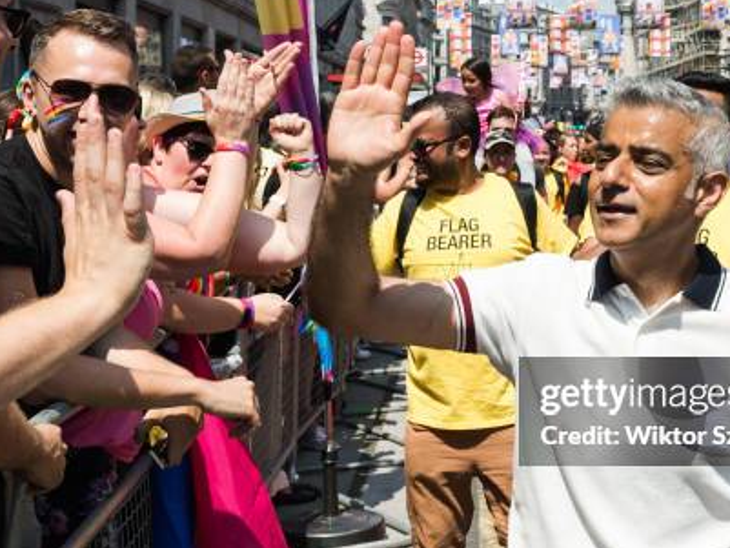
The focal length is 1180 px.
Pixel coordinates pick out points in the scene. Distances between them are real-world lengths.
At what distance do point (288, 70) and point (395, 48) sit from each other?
54.2 inches

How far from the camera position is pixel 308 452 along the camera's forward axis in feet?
25.0

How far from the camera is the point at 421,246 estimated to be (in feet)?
14.6

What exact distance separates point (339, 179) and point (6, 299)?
857 mm

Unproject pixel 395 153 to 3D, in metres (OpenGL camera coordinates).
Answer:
(0.06, 0.22, -2.14)

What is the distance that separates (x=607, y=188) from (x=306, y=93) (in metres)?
2.06

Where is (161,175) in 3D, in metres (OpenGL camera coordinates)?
(-0.73, 0.35, -4.24)

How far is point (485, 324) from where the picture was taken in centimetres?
247

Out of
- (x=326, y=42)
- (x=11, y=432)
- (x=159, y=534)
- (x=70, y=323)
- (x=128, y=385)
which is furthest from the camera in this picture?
(x=326, y=42)

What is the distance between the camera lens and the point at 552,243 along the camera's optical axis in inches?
179

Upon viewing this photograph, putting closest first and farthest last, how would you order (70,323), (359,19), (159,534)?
1. (70,323)
2. (159,534)
3. (359,19)

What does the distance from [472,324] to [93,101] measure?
115cm

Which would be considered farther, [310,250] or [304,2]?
[304,2]

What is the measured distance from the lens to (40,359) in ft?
5.23

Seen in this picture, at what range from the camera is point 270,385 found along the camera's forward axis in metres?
5.54

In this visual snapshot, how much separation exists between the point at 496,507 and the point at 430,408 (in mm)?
472

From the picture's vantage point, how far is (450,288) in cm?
251

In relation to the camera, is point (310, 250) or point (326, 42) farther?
point (326, 42)

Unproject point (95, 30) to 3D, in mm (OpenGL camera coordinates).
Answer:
(-692, 628, -3074)

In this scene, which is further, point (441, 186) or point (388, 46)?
point (441, 186)

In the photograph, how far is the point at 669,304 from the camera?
2357 millimetres

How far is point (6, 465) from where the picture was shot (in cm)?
213

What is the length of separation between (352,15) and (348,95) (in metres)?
62.5
